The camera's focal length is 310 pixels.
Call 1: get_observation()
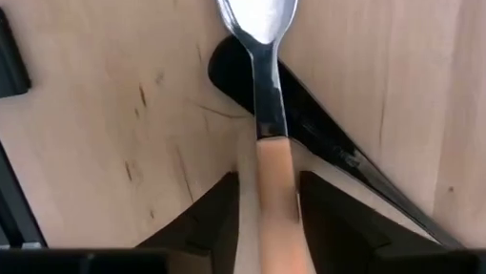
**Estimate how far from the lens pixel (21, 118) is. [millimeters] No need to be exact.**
Around 94 mm

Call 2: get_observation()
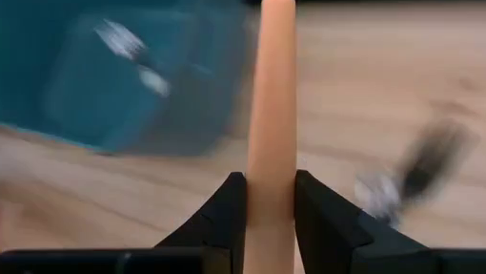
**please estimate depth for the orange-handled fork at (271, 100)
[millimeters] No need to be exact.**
Around 99 mm

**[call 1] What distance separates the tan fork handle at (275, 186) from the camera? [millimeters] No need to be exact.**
Around 90 mm

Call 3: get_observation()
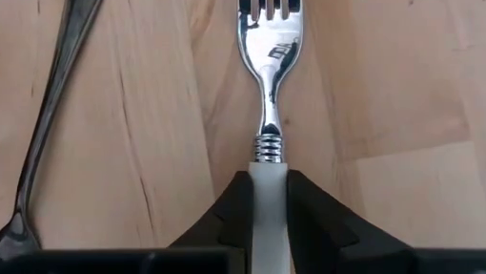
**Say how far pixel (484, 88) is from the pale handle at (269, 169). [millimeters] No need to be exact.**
Around 66 mm

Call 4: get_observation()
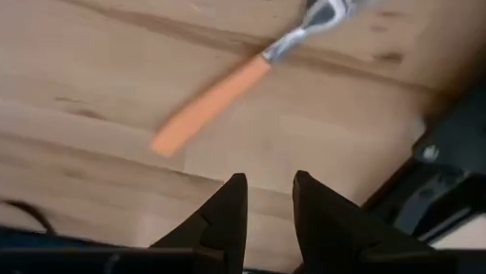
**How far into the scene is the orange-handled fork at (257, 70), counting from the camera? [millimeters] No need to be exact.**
Around 179 mm

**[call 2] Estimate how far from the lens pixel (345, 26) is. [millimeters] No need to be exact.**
Around 259 mm

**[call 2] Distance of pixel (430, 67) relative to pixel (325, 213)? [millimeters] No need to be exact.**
Around 205 mm

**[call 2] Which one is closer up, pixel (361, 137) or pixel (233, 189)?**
Pixel (233, 189)

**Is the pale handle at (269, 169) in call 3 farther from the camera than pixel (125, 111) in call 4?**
No

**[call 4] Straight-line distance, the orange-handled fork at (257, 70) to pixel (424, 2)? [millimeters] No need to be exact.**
Around 90 mm

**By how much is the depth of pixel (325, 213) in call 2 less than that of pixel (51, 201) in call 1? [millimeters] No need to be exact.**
32 mm

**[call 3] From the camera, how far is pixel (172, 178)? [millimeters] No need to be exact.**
Around 97 mm

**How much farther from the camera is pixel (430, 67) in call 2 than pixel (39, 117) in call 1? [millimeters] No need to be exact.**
132 mm

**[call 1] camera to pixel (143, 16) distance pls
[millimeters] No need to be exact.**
Around 79 mm

